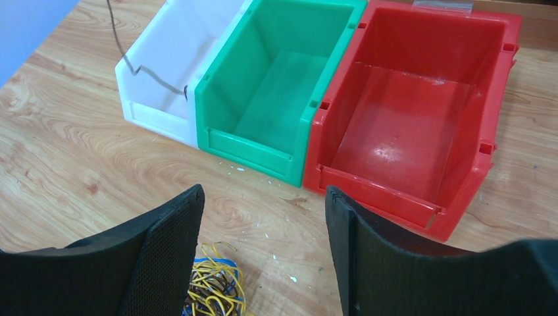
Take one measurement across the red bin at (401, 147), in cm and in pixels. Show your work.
Actual span ≈ 12.1 cm
Opposite edges: (336, 71), (494, 135)
Span in the image = √((494 − 336)² + (135 − 71)²) = 170 px
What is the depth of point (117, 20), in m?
0.507
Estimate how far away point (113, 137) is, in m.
0.384
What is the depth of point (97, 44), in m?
0.491
